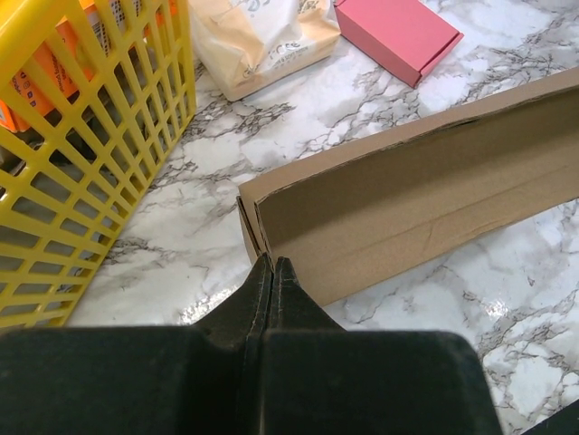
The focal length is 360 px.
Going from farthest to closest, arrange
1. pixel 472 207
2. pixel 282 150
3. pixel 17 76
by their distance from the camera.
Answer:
pixel 282 150 → pixel 472 207 → pixel 17 76

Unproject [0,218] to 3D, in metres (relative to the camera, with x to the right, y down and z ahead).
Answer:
(-0.142, -0.001, 0.171)

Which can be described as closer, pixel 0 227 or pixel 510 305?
pixel 0 227

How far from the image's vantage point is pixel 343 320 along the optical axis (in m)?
0.328

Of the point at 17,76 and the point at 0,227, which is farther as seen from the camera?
the point at 0,227

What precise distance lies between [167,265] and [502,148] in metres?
0.284

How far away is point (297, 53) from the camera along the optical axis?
13.96 inches

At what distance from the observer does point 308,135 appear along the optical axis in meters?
0.376

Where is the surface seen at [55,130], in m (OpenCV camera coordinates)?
(-0.119, -0.046, 0.176)

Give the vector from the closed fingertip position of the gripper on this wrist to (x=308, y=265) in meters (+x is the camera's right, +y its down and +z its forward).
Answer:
(0.015, 0.005, 0.039)

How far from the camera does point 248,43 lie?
33.0cm

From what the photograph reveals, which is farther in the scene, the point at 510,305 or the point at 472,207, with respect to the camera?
the point at 510,305

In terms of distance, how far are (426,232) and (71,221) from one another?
8.99 inches

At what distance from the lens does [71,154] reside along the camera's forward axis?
7.76 inches

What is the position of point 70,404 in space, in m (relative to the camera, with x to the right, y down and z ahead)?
(-0.019, 0.015, 0.030)

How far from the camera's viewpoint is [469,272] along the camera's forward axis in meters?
0.349

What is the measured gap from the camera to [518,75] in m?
0.418

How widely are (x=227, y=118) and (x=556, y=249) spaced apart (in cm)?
36.9

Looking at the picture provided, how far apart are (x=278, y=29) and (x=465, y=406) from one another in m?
0.361

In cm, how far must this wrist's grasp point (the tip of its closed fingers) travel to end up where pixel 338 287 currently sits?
5.4

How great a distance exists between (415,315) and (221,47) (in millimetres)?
312

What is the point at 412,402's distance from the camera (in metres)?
0.029

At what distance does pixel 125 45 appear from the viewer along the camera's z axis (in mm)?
197

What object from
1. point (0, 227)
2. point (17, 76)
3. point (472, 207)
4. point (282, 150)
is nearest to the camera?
point (17, 76)

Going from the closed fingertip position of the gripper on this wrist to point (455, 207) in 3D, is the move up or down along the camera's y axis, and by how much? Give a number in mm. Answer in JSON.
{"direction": "up", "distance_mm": 28}

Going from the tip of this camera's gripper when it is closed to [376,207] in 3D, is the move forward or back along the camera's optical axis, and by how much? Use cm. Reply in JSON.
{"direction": "forward", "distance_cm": 5.3}

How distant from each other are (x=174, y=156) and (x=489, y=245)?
0.333m
